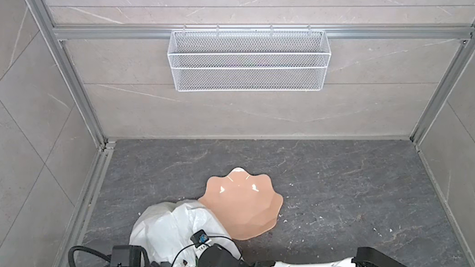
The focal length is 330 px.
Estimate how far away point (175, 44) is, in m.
0.94
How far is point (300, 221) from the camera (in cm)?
101.2
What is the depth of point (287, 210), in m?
1.03
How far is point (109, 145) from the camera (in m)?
1.25
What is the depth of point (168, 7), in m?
0.89
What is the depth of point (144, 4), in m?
0.89
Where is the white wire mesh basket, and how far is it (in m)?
(291, 64), 0.897 m
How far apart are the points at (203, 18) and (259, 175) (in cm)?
48.4
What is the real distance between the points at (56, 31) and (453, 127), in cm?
123.8
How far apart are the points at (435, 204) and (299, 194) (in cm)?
43.7
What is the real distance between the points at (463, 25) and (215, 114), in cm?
79.5
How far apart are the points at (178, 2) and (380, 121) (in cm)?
79.6
